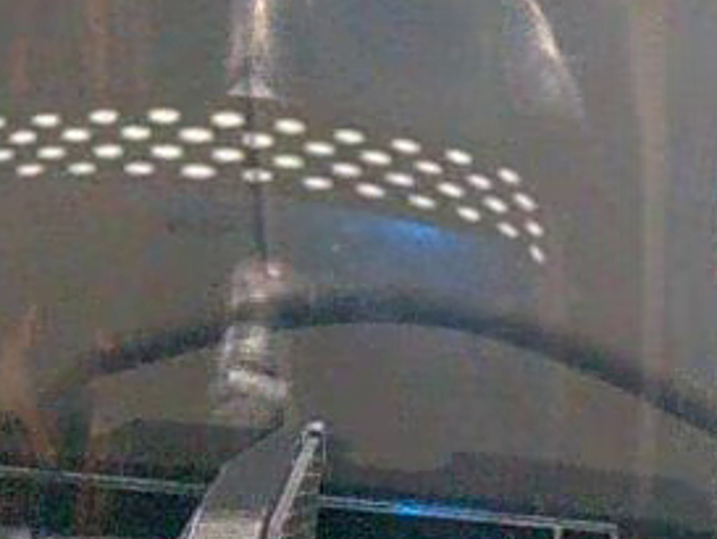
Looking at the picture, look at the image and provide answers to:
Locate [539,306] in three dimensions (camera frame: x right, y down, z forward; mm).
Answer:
(67, 13, 389)

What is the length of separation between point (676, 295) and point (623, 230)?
3.1 cm

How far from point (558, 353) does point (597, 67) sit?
0.344 ft

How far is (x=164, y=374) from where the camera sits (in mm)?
415

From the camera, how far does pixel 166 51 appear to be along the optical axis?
15.79 inches

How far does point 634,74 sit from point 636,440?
133 mm

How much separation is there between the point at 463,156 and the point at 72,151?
15.1cm

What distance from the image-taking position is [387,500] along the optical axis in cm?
39.9

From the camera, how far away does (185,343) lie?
414mm

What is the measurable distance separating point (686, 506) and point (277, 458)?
31.2 cm

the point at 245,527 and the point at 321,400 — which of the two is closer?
the point at 245,527

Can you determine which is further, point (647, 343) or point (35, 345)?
point (35, 345)

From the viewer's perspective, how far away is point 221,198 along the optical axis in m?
0.409

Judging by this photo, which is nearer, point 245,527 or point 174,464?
point 245,527

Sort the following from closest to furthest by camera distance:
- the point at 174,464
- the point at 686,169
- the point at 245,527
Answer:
1. the point at 245,527
2. the point at 686,169
3. the point at 174,464

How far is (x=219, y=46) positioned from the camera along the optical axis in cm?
39.8

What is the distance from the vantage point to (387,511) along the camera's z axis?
391 mm

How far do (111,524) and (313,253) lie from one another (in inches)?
5.08

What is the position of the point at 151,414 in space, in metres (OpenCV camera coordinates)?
(-0.081, 0.056, 0.416)

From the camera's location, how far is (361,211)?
400mm

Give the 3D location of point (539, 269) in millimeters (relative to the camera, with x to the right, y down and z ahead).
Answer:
(67, 0, 389)

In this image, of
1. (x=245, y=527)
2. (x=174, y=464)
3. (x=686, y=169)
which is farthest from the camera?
(x=174, y=464)

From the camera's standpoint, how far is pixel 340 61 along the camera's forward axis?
392 mm
